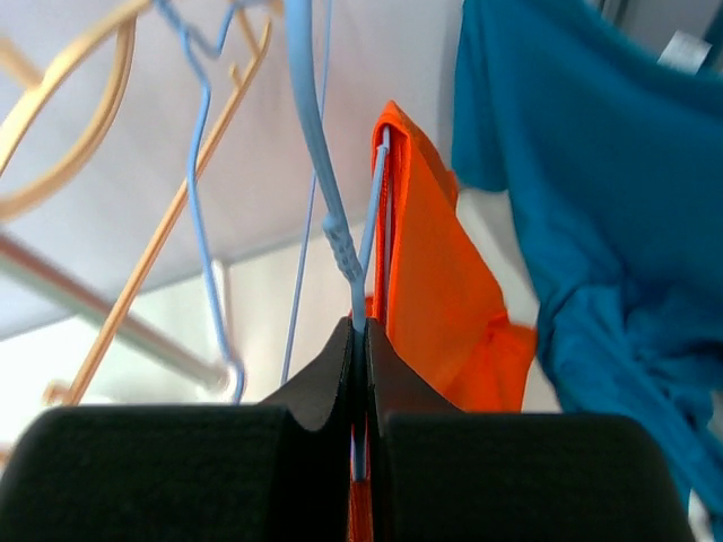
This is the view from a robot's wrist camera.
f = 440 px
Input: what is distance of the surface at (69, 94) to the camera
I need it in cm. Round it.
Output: 41
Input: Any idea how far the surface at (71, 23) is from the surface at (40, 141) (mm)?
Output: 140
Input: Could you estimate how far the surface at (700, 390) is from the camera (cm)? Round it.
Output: 44
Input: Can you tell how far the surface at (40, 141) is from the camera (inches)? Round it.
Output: 18
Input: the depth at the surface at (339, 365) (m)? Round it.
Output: 0.10
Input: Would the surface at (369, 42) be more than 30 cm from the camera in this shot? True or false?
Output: true
